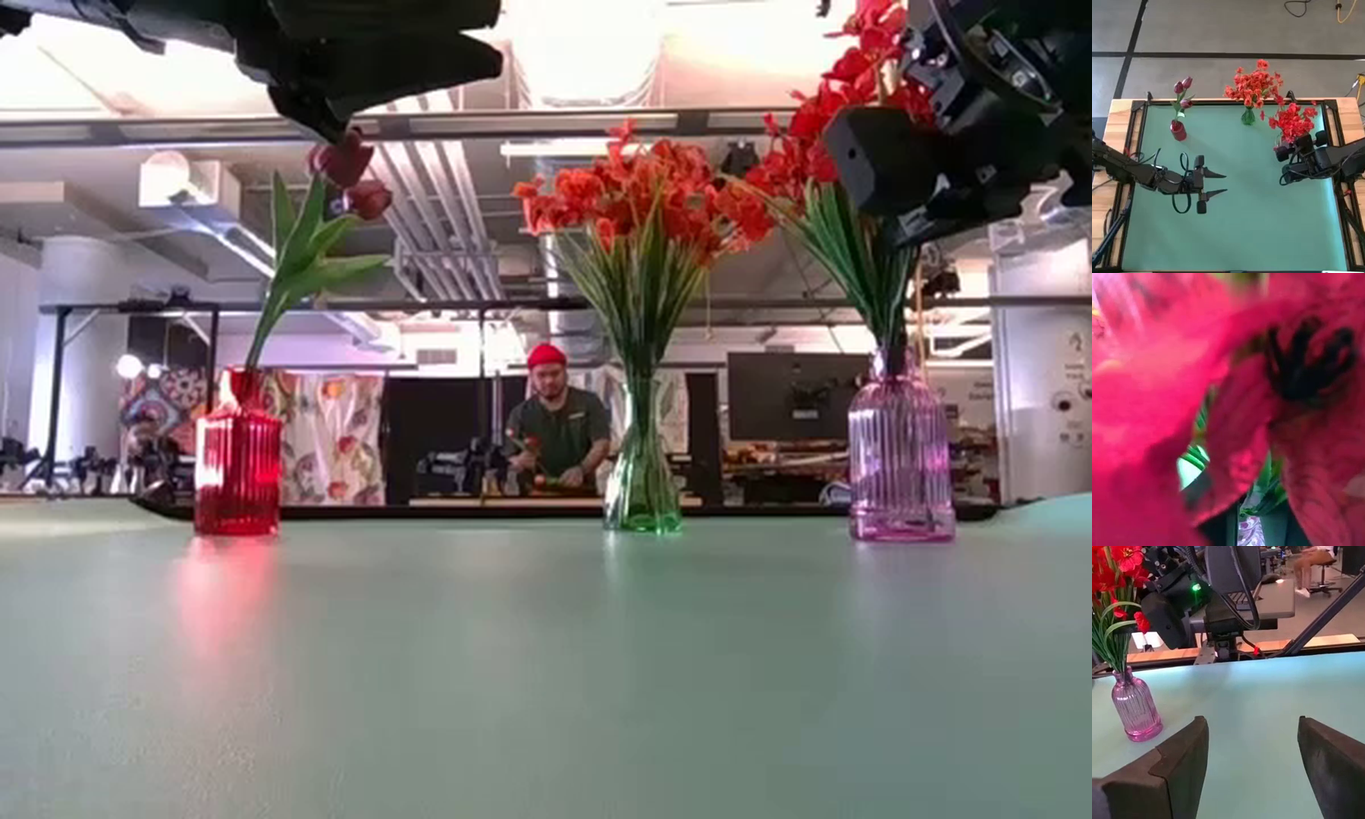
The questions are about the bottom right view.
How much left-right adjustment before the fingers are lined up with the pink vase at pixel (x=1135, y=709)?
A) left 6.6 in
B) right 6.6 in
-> A
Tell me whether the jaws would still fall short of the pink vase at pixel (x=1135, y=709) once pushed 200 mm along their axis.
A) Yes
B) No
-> A
